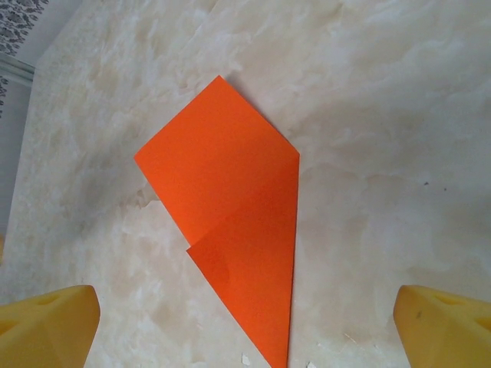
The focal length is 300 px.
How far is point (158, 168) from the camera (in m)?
0.24
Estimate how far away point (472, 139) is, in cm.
13.5
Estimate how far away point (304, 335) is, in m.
0.17
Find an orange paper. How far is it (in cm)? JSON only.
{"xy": [220, 169], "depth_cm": 21.7}
